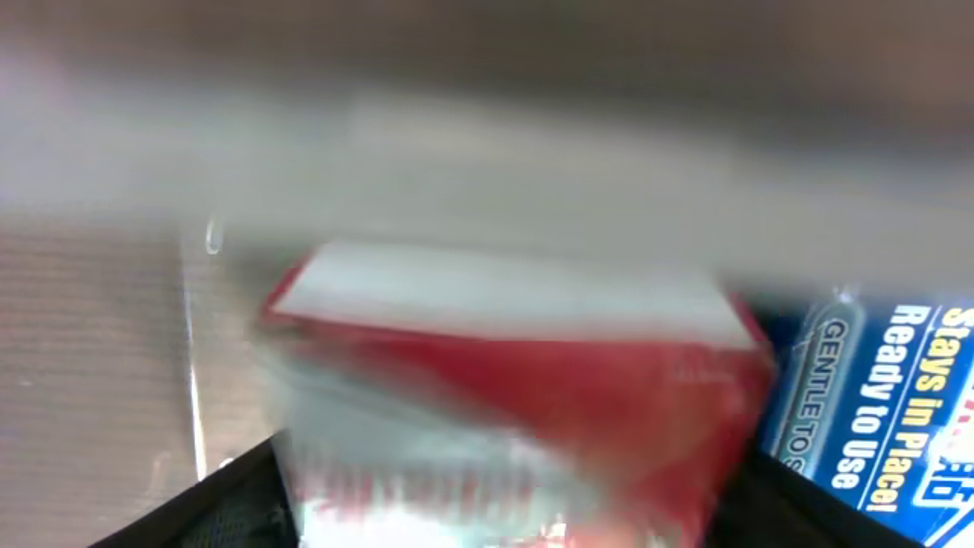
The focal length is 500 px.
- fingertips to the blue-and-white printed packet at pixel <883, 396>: 6.8 centimetres right, 1.7 centimetres up, 0.5 centimetres back
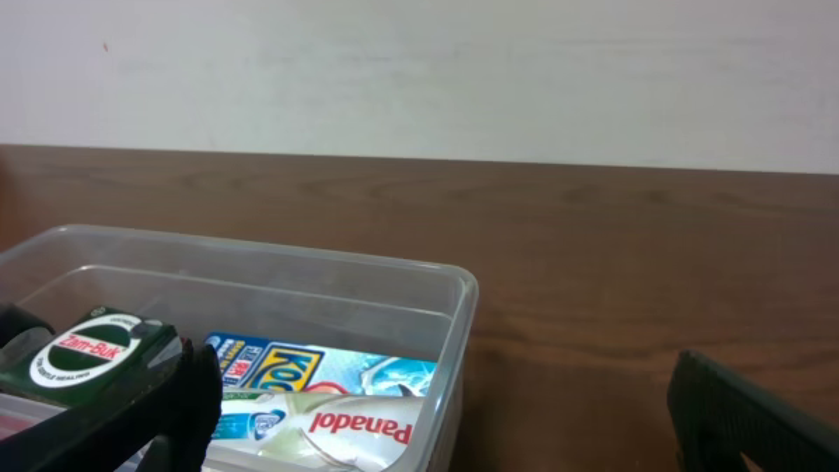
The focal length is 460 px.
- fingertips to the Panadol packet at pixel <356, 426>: 4.1 centimetres left, 10.4 centimetres down, 7.9 centimetres forward
